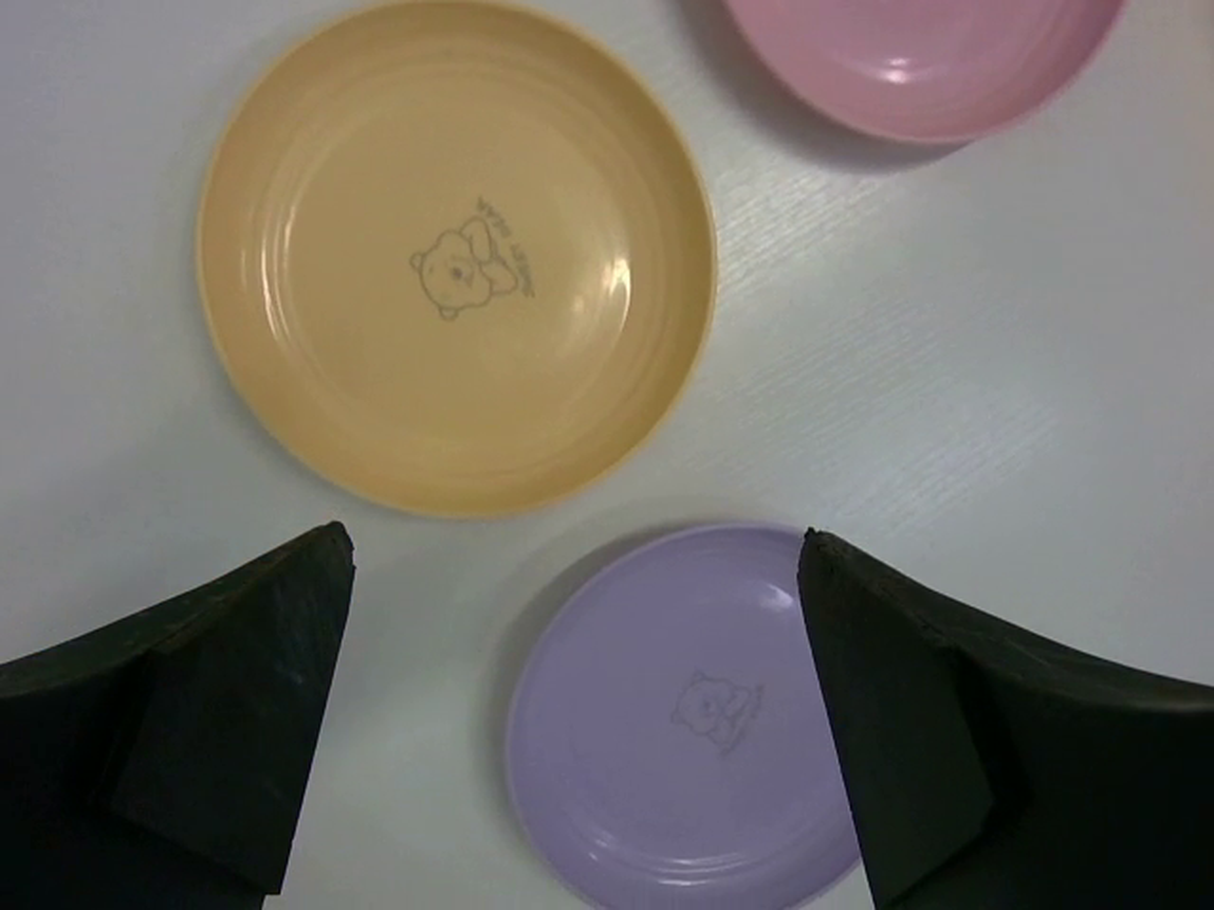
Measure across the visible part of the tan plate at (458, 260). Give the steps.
Actual span ≈ 19.6 cm
Opposite edges: (270, 72), (640, 442)
Span in pixels = √((640 - 270)² + (442 - 72)²) = 523 px
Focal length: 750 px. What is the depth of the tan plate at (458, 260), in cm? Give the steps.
Depth = focal length · actual span / span in pixels = 750 · 19.6 / 523 = 28.1 cm
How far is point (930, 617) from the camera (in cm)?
9.6
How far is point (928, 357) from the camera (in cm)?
34.9
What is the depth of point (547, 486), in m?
0.31
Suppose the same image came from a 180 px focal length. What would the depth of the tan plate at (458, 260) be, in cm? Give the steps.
Depth = focal length · actual span / span in pixels = 180 · 19.6 / 523 = 6.7 cm
